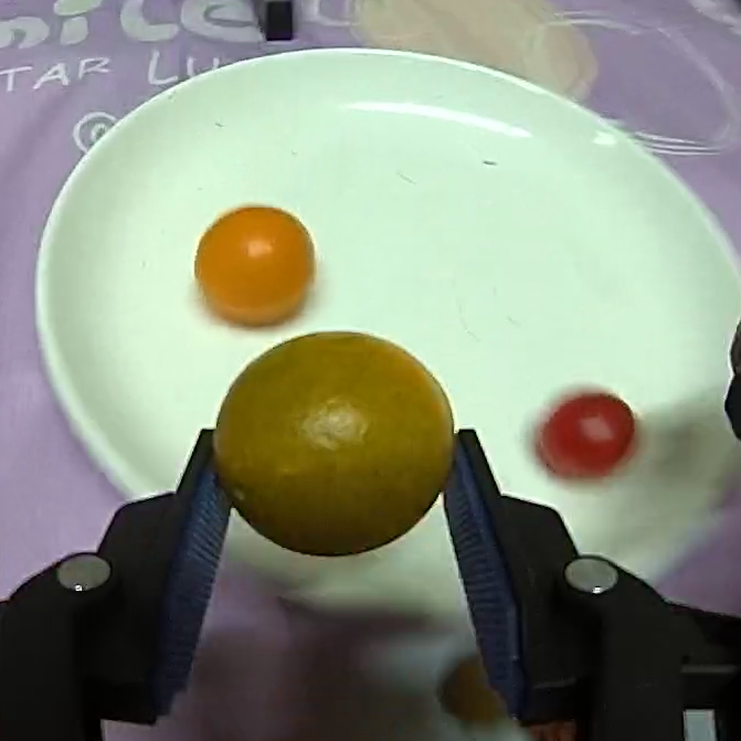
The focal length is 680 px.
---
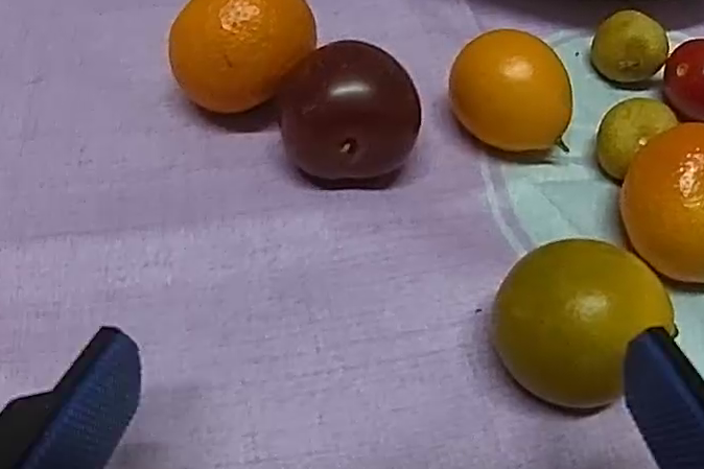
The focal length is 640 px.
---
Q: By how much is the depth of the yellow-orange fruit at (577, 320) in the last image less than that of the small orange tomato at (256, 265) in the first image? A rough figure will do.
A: 8 cm
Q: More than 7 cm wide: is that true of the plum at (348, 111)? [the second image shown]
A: No
